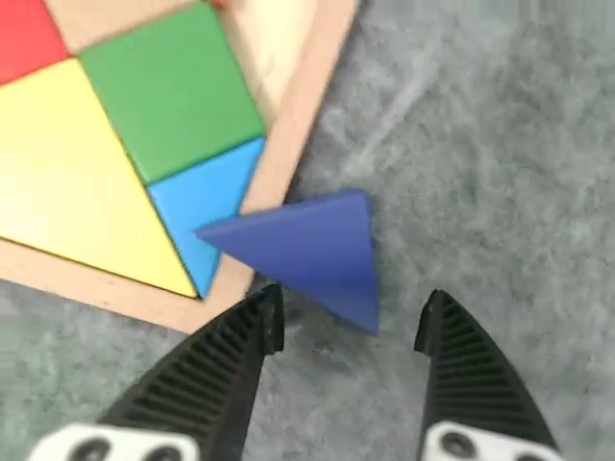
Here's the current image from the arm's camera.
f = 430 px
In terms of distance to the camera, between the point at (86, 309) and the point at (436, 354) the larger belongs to the point at (86, 309).
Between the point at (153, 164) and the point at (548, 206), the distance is 126 mm.
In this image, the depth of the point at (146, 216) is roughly 117 mm.
